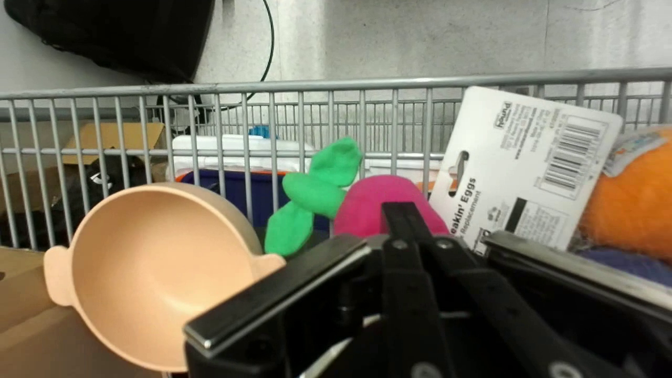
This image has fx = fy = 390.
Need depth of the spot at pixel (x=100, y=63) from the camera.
828 millimetres.

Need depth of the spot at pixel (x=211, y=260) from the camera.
270 millimetres.

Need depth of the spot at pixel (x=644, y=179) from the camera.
165 millimetres.

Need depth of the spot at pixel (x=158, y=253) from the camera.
277 millimetres.

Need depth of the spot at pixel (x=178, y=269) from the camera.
278 millimetres.

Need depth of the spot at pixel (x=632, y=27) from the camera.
789 millimetres.

